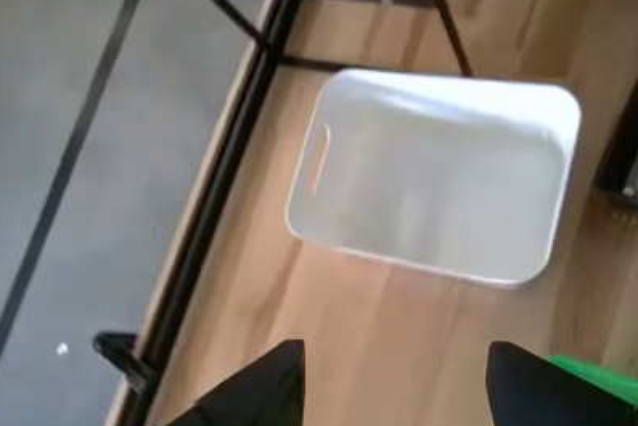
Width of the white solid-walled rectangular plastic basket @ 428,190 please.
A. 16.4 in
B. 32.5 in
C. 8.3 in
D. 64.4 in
C. 8.3 in
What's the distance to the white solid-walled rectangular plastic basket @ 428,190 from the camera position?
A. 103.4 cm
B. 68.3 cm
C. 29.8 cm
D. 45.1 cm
D. 45.1 cm
